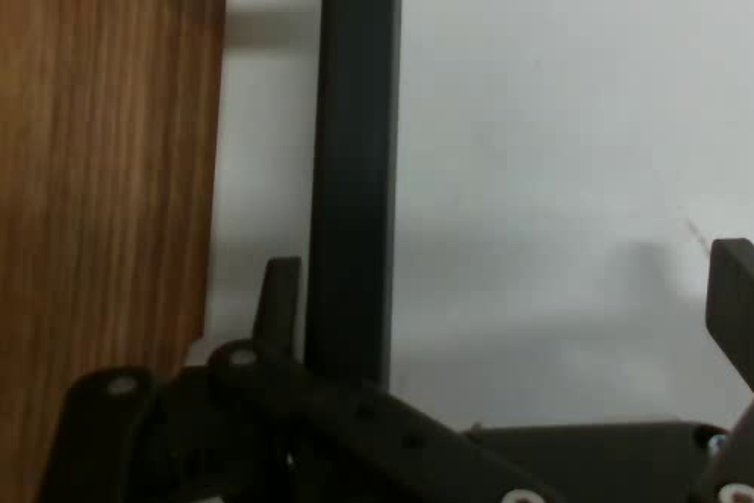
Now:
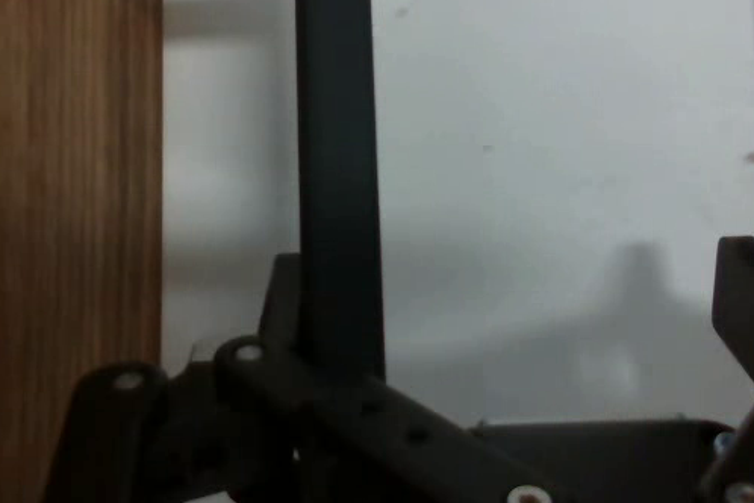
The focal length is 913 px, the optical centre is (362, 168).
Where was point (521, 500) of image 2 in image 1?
on the gripper
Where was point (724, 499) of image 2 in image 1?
on the gripper
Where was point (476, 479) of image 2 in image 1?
on the gripper
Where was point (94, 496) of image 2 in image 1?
on the gripper
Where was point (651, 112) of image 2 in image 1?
out of view
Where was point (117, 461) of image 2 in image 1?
on the gripper
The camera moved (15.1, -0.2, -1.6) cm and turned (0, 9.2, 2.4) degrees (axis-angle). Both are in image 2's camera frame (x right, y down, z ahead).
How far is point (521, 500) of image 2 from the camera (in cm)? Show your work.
Match in image 1: it moves with the camera, so can't triangulate
Depth by eye: about 9.7 cm
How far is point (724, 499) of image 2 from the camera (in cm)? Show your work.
Match in image 1: it moves with the camera, so can't triangulate
Depth by eye: about 9.3 cm
